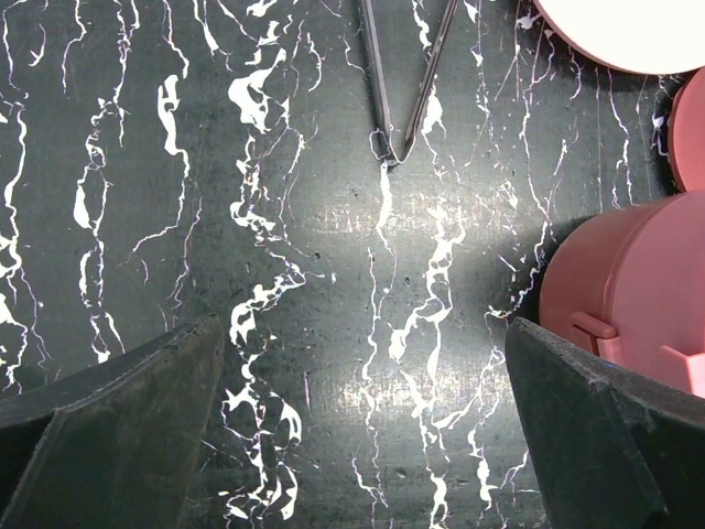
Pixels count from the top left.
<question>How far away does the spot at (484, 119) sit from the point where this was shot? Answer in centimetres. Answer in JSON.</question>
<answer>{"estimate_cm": 33.7}</answer>
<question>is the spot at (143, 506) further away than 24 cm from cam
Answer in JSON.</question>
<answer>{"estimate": false}</answer>
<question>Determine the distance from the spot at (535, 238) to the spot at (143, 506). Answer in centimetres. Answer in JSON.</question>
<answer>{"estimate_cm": 30.5}</answer>
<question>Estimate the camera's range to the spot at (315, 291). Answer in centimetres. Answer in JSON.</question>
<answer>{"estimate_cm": 32.5}</answer>
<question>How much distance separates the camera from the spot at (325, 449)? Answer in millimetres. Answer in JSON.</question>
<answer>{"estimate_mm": 324}</answer>
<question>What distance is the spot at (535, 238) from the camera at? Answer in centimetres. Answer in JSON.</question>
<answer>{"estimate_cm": 33.9}</answer>
